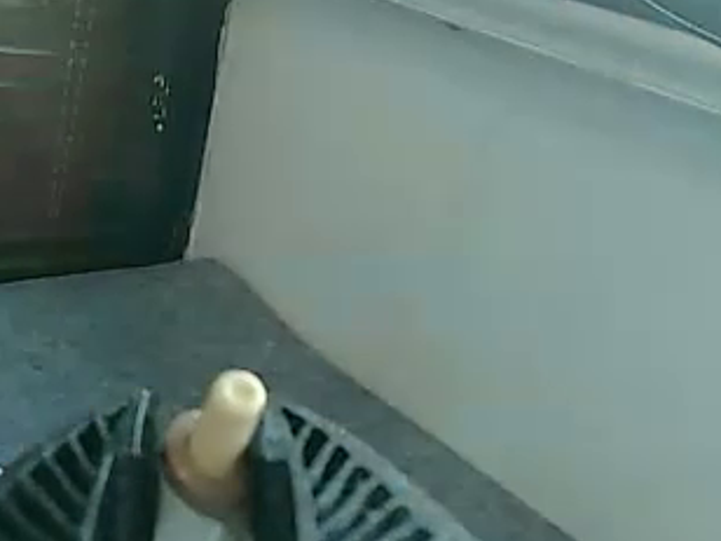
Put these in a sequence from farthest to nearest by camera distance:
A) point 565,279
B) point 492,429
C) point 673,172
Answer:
point 492,429 > point 565,279 > point 673,172

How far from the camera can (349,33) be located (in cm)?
64.4

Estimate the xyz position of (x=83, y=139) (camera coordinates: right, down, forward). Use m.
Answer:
(-0.191, -0.090, 0.712)

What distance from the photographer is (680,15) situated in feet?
1.481

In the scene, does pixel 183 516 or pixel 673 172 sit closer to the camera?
pixel 183 516

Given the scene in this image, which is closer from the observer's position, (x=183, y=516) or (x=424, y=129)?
(x=183, y=516)

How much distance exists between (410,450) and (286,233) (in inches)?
7.11

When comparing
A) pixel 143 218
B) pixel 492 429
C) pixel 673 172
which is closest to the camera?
pixel 673 172

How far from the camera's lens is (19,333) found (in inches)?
25.70

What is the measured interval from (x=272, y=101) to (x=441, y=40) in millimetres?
158

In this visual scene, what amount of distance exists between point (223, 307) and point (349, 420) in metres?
0.149

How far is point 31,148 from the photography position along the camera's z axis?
0.691 meters

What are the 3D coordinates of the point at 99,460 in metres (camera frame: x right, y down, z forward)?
(-0.029, 0.021, 0.116)

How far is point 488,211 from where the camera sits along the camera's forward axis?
0.590 m

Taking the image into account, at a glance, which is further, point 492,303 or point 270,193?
point 270,193

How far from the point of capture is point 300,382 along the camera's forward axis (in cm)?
67.1

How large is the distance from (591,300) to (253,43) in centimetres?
30.2

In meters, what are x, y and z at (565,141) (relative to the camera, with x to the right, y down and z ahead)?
(0.104, -0.066, 0.545)

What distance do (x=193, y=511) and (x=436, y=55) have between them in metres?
0.498

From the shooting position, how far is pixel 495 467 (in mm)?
617

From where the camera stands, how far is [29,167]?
2.284ft

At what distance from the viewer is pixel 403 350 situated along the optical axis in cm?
65.6

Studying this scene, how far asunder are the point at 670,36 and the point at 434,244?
206mm
